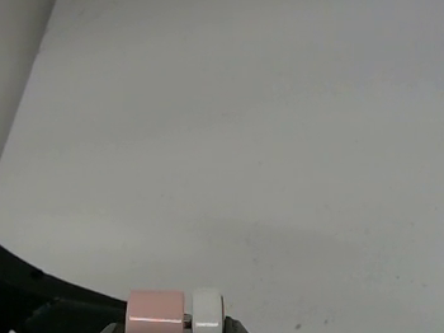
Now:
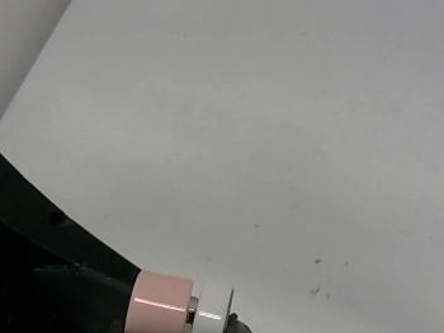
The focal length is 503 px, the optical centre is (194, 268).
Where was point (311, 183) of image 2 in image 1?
[271, 252]
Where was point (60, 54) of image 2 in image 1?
[8, 185]
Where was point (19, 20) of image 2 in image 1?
out of view
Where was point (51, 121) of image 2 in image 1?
hidden
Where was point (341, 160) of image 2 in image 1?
[293, 223]
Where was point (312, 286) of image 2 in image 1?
out of view
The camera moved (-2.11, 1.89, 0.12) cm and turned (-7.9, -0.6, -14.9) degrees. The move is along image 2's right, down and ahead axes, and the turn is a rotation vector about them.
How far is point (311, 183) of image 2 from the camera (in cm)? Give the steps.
Match in image 1: (271, 252)
Lens distortion: small
Corrected for the turn = (271, 252) rotated by (7.9, 0.6, 14.9) degrees = (288, 204)
Parallax in x = 288 - 311 = -23 px
Pixels from centre = 288 - 194 = 94 px
Depth = (focal length * move right - pixels from centre * move ahead) / parallax = (503 * (-2.11) - 94 * 0.12) / (-23) = (-1061.33 - 11.28) / (-23) = -1072.61 / (-23) = 46.6 cm
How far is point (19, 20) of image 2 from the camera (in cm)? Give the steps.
Match in image 1: out of view, so can't triangulate
Depth ~ 71.9 cm
